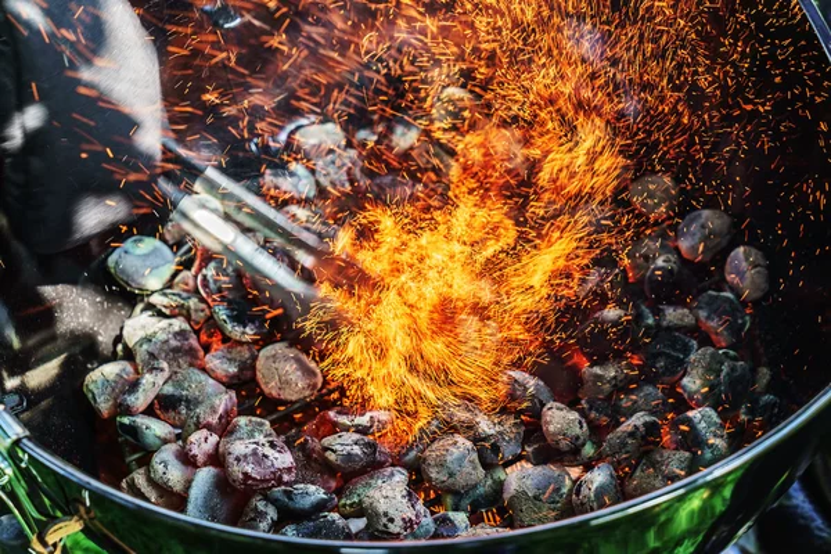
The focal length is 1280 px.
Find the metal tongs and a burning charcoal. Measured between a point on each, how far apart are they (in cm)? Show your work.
Metal tongs: at (256, 222), depth ≈ 109.3 cm
Burning charcoal: at (320, 528), depth ≈ 86.1 cm
Offset across the image ≈ 22.8 cm
Depth offset = 109.3 − 86.1 = 23.2 cm
Straight-line distance = √(offset across the image² + depth offset²) = √(22.8² + 23.2²) = 32.5 cm
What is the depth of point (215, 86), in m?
1.190
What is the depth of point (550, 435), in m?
0.953
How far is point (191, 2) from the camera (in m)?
1.153
